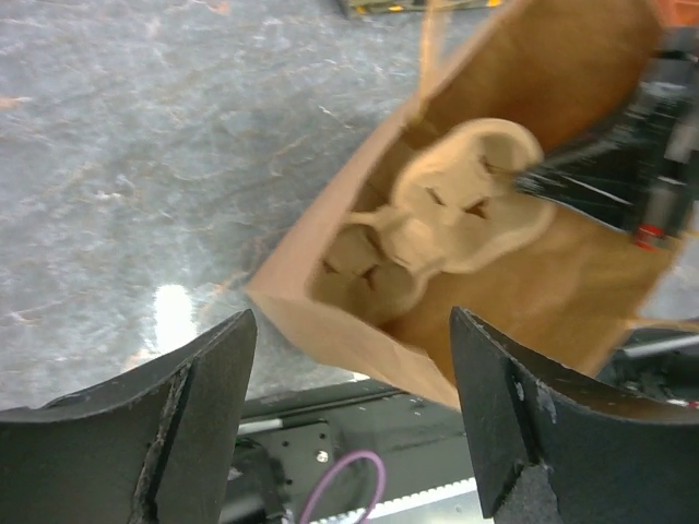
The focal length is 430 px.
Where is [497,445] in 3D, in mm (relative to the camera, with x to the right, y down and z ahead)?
(33, 42, 98)

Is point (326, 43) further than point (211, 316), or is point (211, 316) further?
point (326, 43)

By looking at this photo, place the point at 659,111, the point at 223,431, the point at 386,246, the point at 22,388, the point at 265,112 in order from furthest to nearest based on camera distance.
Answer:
the point at 265,112
the point at 22,388
the point at 386,246
the point at 659,111
the point at 223,431

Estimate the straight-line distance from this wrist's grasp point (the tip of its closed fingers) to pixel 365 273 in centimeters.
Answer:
22.0

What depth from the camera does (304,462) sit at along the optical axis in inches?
17.94

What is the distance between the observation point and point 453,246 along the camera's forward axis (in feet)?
1.087

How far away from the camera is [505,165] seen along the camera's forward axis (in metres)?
0.300

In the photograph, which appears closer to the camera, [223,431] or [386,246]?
[223,431]

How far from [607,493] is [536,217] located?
0.888 feet

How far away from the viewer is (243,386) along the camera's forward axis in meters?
0.132

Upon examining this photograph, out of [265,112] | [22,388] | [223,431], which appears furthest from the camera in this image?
[265,112]

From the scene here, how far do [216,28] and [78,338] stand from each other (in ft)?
1.186

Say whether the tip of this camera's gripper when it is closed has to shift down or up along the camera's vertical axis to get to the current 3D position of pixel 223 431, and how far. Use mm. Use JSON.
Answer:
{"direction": "down", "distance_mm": 25}

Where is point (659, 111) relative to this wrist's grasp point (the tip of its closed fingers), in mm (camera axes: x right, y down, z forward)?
(140, -88, 44)

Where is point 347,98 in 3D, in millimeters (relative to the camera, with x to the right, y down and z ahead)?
(-9, -199, 514)

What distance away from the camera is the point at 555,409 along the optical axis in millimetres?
70

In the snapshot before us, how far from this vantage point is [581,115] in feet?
0.965

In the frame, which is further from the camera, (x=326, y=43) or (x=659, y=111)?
(x=326, y=43)

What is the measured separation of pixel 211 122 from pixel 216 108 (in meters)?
0.018

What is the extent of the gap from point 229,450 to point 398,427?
0.413m

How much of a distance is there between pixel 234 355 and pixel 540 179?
0.775 feet

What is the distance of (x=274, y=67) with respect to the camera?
0.492 meters

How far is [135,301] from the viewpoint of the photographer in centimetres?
43.1

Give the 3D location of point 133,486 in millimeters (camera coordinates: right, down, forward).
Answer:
(-35, 36, 68)

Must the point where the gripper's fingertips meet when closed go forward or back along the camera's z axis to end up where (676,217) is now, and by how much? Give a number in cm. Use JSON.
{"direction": "forward", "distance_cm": 6.7}

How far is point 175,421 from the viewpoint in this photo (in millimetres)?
82

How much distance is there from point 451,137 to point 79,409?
10.11 inches
